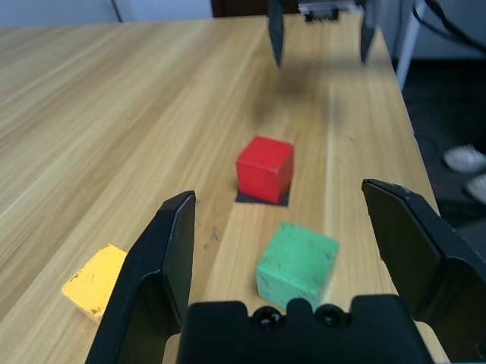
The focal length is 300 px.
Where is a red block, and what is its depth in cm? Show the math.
Position in the image: (266, 162)
Endpoints: (257, 198), (271, 140)
Apparent span = sqrt((271 - 257)^2 + (198 - 140)^2) = 60 px
Physical span ≈ 5.4 cm
Distance from the camera = focal length * physical span / apparent span = 300 * 5.4 / 60 = 27.0 cm
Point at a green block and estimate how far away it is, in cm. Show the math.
Position in the image: (294, 268)
Endpoints: (262, 256), (327, 280)
Apparent span = sqrt((327 - 262)^2 + (280 - 256)^2) = 69 px
Physical span ≈ 4.0 cm
Distance from the camera = focal length * physical span / apparent span = 300 * 4.0 / 69 = 17.4 cm
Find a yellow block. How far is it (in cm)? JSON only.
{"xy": [89, 287], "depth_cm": 17.5}
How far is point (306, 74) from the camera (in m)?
0.451
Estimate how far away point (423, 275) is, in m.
0.081
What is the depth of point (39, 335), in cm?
20.1
